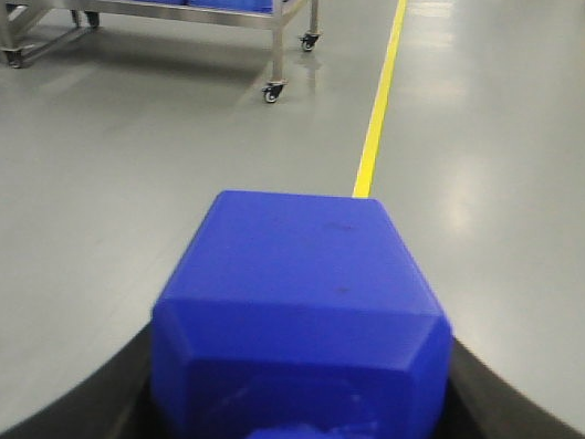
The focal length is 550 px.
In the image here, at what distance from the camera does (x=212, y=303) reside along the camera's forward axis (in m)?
0.09

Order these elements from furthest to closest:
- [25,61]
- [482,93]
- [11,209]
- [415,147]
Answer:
[25,61] > [482,93] > [415,147] > [11,209]

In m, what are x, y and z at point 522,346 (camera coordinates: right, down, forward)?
(0.587, 0.325, 1.410)

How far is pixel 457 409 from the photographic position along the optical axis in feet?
0.27

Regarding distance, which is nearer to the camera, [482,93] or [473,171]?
[473,171]

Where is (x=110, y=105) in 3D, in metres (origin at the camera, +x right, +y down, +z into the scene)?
(-0.832, -0.521, 2.518)

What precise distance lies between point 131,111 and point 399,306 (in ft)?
8.38

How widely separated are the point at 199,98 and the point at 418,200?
1.21m

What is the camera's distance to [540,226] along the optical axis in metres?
1.83

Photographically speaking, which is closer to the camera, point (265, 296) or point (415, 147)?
point (265, 296)

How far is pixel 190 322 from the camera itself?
3.23 inches

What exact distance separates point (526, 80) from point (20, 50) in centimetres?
262.7

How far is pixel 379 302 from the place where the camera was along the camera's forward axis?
88 millimetres

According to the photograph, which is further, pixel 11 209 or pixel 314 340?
pixel 11 209

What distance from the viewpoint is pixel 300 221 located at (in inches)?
4.89

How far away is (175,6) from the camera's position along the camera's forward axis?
2462 mm

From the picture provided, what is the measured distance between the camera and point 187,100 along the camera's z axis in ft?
8.47

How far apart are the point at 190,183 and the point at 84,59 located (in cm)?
141.8

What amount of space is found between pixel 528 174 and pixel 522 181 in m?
0.07

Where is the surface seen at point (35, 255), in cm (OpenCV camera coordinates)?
(-77.1, 11.0, 167.1)

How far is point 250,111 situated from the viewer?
8.186 feet

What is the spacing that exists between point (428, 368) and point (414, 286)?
1.8cm

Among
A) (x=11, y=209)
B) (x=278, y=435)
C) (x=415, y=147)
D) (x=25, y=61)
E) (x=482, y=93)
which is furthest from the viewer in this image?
(x=25, y=61)
